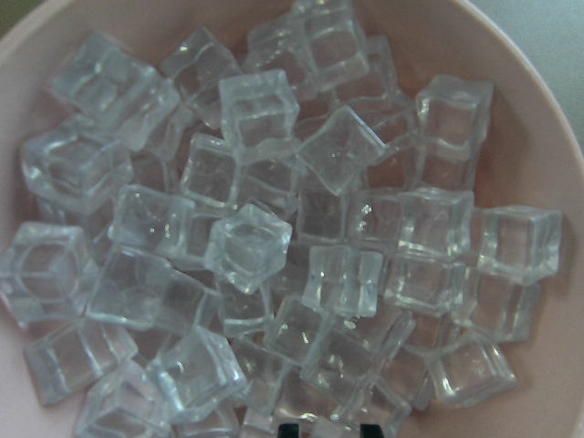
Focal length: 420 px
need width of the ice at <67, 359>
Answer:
2.0 cm
